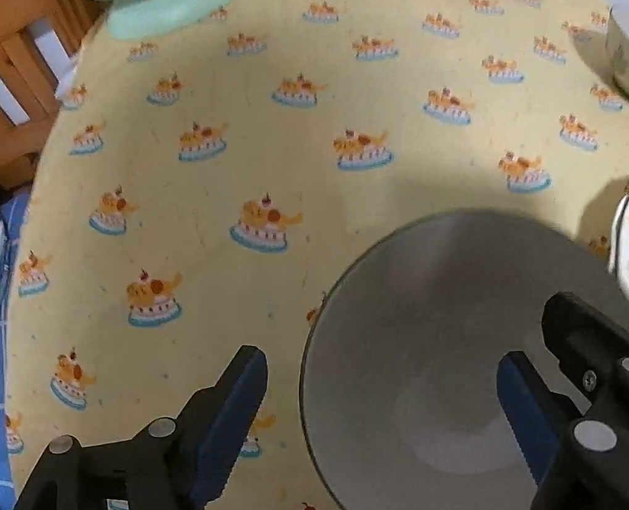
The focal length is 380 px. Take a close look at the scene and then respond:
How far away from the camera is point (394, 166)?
0.240 metres

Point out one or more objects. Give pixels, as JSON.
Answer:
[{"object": "grey bowl", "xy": [438, 377]}]

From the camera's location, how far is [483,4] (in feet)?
1.058

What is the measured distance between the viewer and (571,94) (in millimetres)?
264

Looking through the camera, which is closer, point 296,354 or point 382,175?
point 296,354

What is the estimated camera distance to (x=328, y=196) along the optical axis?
234 mm

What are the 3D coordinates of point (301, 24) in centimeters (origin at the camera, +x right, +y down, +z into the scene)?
(-2.1, -21.4, 31.0)

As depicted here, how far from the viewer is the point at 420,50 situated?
11.33 inches

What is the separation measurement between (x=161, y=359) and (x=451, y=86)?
284 millimetres

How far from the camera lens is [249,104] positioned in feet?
0.889

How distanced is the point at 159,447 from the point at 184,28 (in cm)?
38.4

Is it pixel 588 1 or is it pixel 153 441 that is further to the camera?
pixel 588 1

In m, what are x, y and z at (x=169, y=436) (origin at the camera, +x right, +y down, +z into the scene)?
(-0.034, 0.040, 0.075)

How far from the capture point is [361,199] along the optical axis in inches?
9.14

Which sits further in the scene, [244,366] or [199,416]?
[244,366]

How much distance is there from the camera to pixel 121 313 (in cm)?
21.4

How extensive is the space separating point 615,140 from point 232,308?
0.332 meters

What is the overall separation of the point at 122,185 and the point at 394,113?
0.205 m
